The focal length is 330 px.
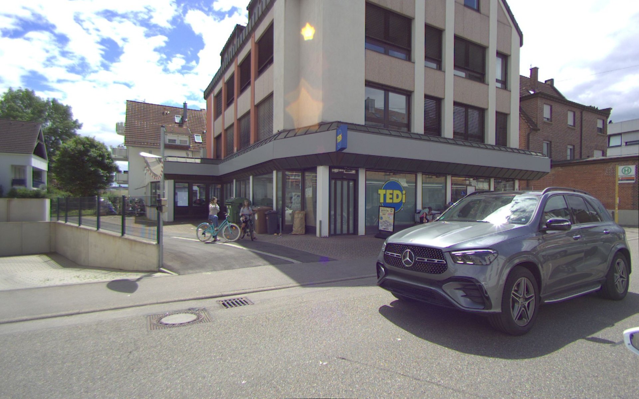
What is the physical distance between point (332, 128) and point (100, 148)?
40449 millimetres

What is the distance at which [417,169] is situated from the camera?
558 inches

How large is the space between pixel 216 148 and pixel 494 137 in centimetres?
1887

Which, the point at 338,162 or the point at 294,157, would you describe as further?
the point at 294,157

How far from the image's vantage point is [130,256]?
330 inches

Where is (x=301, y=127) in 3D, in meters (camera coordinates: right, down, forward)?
(-0.78, -2.67, 12.24)

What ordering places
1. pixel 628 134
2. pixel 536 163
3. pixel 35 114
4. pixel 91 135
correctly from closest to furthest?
1. pixel 536 163
2. pixel 91 135
3. pixel 628 134
4. pixel 35 114

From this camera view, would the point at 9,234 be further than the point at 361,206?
Yes

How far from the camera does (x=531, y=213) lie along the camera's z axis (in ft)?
17.4

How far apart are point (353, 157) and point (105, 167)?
41451 millimetres

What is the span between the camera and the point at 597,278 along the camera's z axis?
17.6 feet

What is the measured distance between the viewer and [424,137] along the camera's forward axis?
13197 mm

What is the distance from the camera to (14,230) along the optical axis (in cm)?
1481

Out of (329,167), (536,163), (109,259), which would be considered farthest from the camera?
(536,163)

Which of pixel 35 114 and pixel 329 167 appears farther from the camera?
pixel 35 114

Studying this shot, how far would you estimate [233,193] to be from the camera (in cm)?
1949

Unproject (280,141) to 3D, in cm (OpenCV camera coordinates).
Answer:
(-160, -224, 1259)

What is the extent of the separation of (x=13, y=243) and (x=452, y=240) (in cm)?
1883

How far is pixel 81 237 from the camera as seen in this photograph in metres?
11.8

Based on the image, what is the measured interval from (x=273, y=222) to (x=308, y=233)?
5.37 ft

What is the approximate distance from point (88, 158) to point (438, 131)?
42891mm

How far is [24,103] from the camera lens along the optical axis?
54.4m

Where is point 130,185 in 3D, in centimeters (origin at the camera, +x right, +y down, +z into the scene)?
(-2126, -182, 3641)
